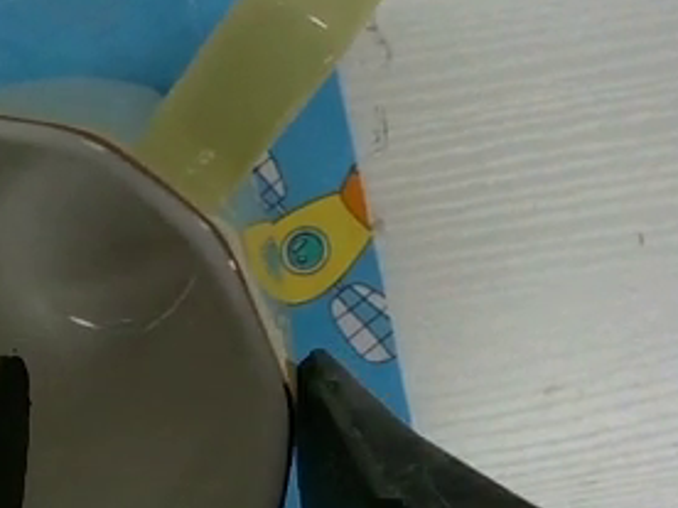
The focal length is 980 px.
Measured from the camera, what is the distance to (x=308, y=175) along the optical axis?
0.230 meters

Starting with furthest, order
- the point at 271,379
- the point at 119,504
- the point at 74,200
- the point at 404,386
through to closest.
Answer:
the point at 404,386, the point at 74,200, the point at 119,504, the point at 271,379

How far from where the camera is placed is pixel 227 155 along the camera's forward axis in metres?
0.192

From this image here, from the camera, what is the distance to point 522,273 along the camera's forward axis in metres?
0.241

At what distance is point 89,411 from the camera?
18.1cm

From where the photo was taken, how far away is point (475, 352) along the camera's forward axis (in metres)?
0.245

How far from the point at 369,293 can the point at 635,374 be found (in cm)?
6.8

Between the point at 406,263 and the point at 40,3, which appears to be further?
the point at 406,263

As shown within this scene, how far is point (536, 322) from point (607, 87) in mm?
58

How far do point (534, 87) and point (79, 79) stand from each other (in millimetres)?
104

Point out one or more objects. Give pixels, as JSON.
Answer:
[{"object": "handle", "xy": [251, 82]}]

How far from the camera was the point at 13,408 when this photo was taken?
0.423 feet

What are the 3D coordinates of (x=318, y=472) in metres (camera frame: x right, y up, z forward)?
(-0.003, -0.027, 0.121)

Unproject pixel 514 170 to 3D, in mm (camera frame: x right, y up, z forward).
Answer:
(40, 19, 234)

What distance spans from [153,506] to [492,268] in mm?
114

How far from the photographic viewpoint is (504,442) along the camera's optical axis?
0.252 metres

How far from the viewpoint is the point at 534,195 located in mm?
236
